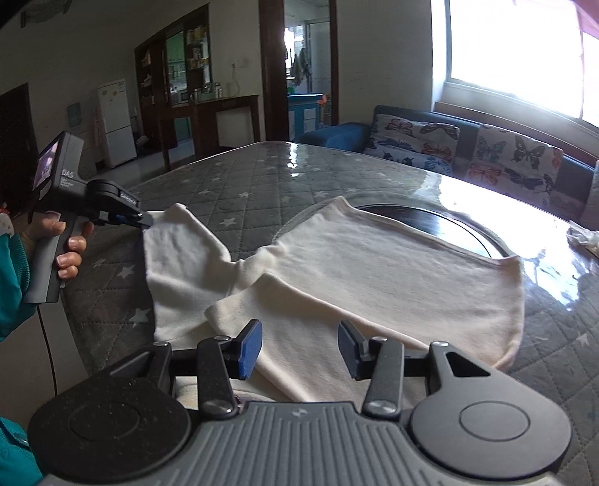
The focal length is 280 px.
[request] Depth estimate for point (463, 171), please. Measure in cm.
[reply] Somewhere near 151.0 cm.
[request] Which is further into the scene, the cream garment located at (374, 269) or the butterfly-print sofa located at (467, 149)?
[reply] Looks like the butterfly-print sofa.
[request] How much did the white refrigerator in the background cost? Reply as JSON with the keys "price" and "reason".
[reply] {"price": null, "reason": "The photo can't show what the refrigerator cost."}
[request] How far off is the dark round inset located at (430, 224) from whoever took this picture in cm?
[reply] It's 37.8 cm away.
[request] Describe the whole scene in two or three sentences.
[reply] A pale piece of fabric is spread on a table with a grey, star-patterned quilted cover, and black gripper jaws with blue tips are in the foreground. At the left, a hand holds a second gripper device that reaches the edge of the fabric. Behind the table are a blue sofa with patterned cushions, a bright window, and a white fridge farther back.
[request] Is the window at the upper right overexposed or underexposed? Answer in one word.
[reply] Overexposed
